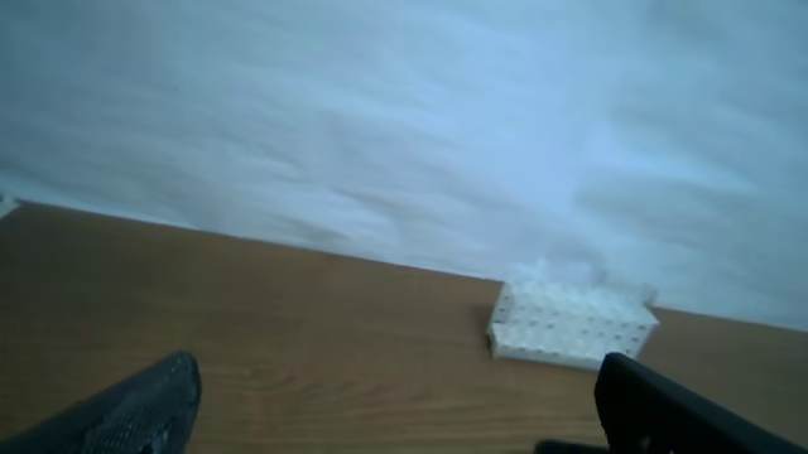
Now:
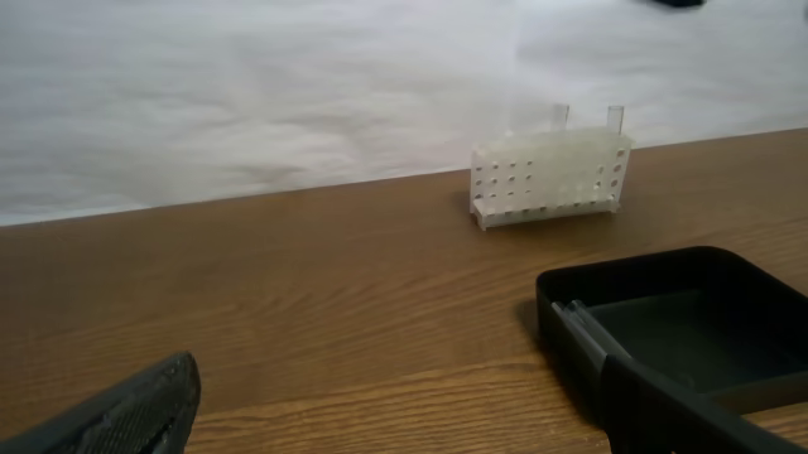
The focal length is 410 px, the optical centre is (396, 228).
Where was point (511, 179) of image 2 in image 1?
[534, 321]
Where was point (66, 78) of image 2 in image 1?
[169, 106]
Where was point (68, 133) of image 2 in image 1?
[153, 148]
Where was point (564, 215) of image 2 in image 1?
[574, 365]
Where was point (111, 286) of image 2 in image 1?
[146, 309]
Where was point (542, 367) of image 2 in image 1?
out of view
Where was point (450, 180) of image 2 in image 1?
[475, 290]
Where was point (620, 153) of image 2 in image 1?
[641, 327]
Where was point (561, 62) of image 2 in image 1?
[608, 214]
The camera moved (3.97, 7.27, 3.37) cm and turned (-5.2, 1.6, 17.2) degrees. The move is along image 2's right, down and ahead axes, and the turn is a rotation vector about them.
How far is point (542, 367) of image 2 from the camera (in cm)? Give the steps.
Match in image 1: out of view, so can't triangulate
Depth by eye ≈ 30.9 cm
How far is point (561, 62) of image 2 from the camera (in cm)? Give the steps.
Match in image 1: (608, 214)
Lens distortion: small
With the camera's turn undone = (608, 214) rotated by (5.2, -1.6, -17.2) degrees = (578, 117)
Disparity in y = 117 - 62 = 55 px
Pixels from centre = 117 - 228 = -111 px
Depth = (focal length × move down - pixels from centre × move ahead) / disparity = (410 × 7.27 - (-111) × 3.37) / 55 = (2980.7 - (-374.07)) / 55 = 3354.77 / 55 = 61.0 cm
